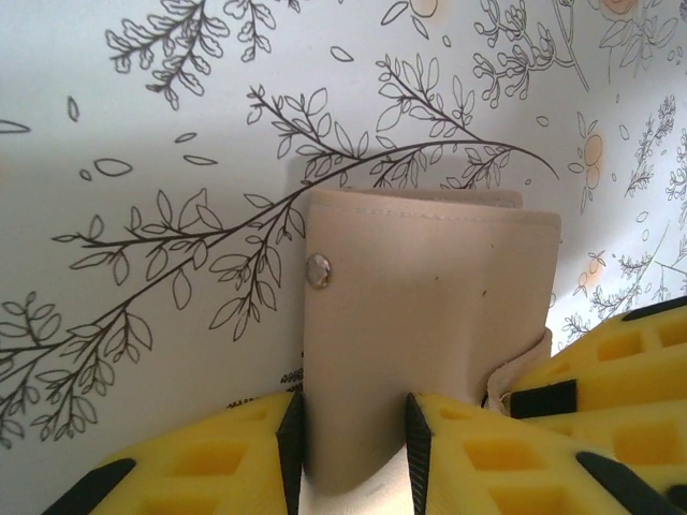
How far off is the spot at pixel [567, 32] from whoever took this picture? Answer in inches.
5.2 in
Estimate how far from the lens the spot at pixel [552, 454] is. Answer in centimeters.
6.2 cm
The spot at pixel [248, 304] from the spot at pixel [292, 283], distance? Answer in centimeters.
1.0 cm
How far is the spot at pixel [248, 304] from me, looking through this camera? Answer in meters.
0.085 m
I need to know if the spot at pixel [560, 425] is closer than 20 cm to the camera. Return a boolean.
True
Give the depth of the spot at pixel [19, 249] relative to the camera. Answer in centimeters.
6.2 cm
